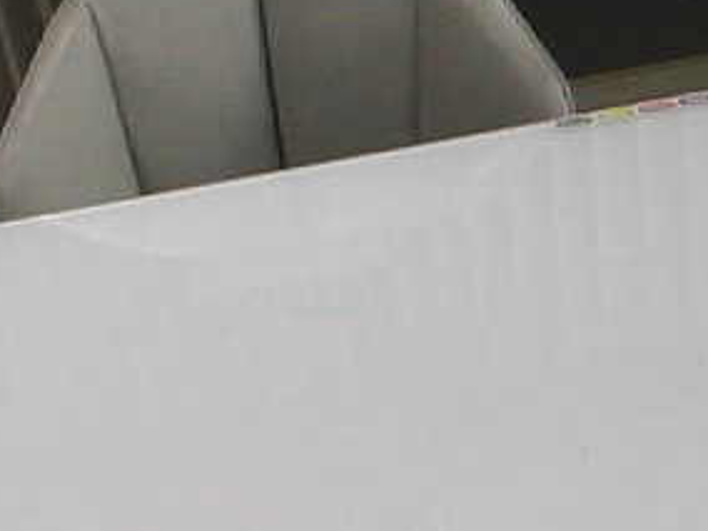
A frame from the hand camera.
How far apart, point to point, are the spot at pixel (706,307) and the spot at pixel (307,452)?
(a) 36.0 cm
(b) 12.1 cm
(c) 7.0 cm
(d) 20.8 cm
(d) 20.8 cm
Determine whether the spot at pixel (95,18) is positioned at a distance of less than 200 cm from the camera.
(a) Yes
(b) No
(a) Yes
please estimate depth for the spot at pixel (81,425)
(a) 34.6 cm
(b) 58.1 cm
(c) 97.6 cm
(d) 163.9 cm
(b) 58.1 cm
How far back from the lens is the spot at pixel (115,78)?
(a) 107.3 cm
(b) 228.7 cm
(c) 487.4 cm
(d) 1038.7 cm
(a) 107.3 cm
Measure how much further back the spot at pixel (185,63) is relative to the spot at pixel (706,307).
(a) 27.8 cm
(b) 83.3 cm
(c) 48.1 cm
(c) 48.1 cm
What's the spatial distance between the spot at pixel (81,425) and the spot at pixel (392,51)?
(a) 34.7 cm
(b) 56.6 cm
(b) 56.6 cm
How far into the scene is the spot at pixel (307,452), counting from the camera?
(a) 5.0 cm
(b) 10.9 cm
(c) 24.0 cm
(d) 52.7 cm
(d) 52.7 cm
